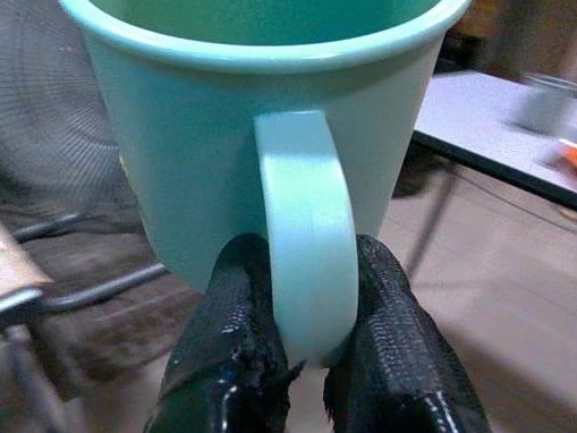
### how far away is pixel x=142, y=324 from the camera in this shot
[millimetres] Return JSON.
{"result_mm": 657}

### Need to know if pixel x=338, y=86 is further from the camera than pixel x=176, y=229. Return JSON.
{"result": false}

### Next, the distance between pixel x=298, y=357 and pixel x=380, y=77. [millimetres] Return JSON.
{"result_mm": 48}

### Measure pixel x=338, y=86 to pixel x=333, y=163, straight line. [millimetres] Return JSON.
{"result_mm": 14}

### Depth reading at pixel x=380, y=77? [millimetres] Return JSON.
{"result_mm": 79}

### Range to pixel x=58, y=356? [millimetres] Return JSON.
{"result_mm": 616}

